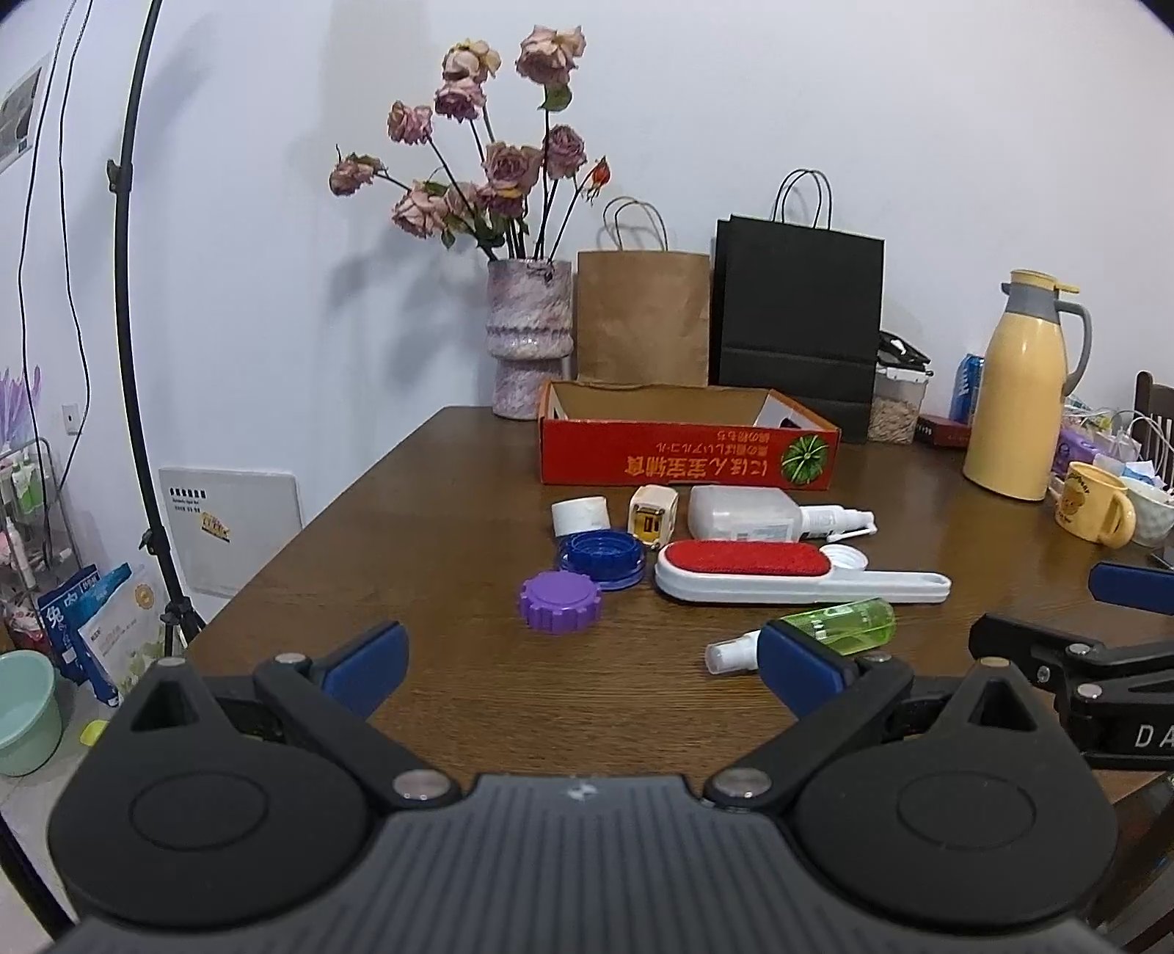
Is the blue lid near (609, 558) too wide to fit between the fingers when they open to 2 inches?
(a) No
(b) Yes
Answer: (b)
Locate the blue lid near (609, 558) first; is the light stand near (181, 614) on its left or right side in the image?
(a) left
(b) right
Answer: (a)
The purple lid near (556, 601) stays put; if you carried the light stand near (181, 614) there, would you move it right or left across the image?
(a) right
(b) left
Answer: (a)
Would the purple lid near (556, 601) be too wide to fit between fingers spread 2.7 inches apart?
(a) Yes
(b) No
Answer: (b)
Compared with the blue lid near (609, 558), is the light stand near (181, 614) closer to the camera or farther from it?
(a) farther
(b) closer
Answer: (a)
